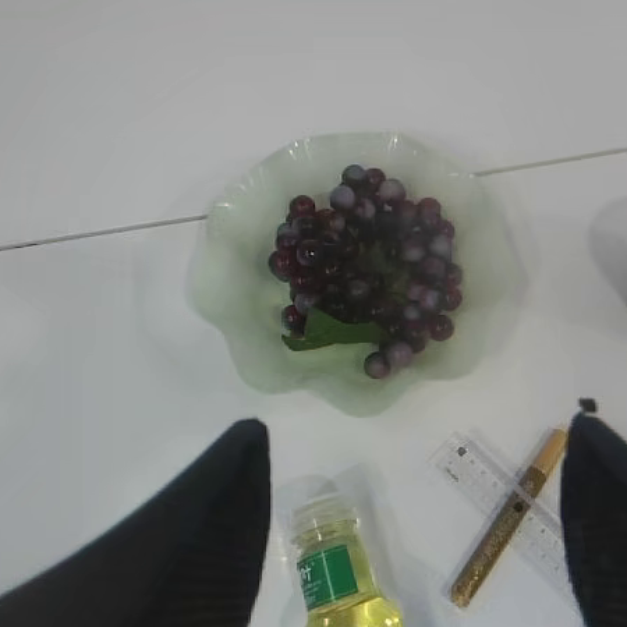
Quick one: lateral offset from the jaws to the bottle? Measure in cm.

3.4 centimetres left.

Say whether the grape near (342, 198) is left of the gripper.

Yep.

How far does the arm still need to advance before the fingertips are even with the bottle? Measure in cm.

19.0 centimetres.

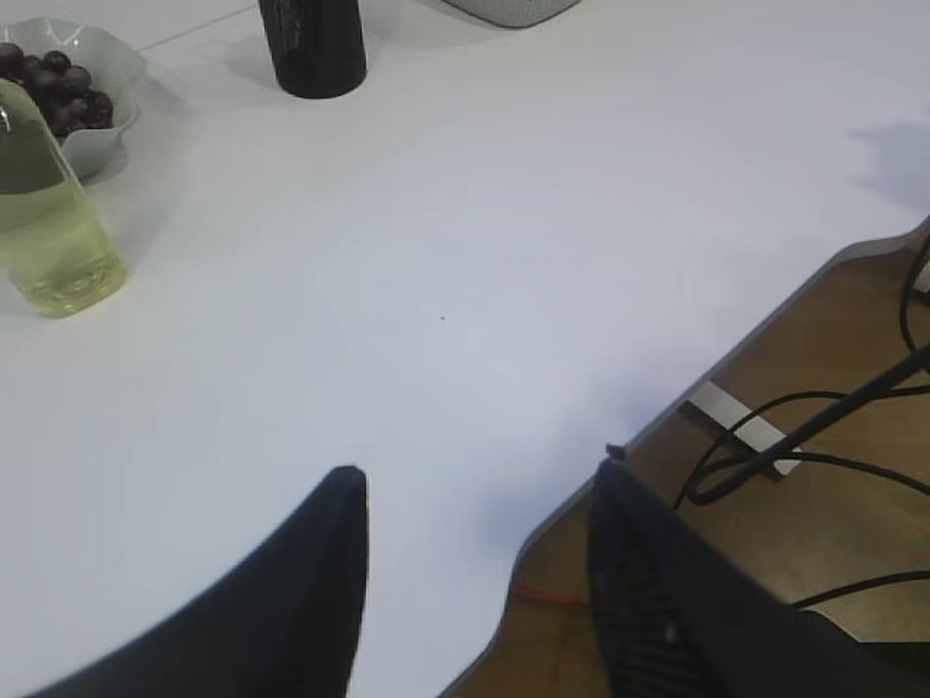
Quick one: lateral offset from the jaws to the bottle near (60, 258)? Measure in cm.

24.8 centimetres left.

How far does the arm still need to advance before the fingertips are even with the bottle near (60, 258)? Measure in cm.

31.6 centimetres.

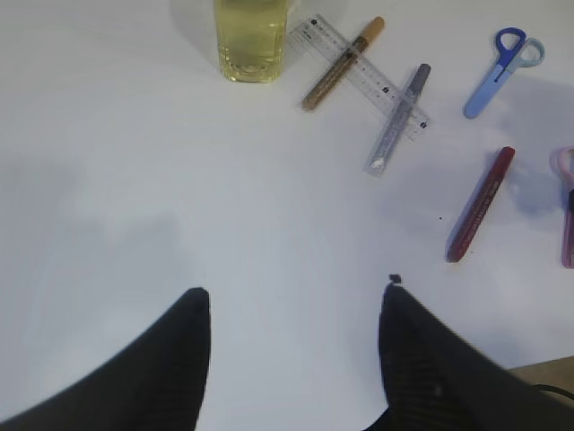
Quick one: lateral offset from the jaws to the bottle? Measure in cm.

3.4 centimetres left.

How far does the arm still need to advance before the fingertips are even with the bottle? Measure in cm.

28.0 centimetres.

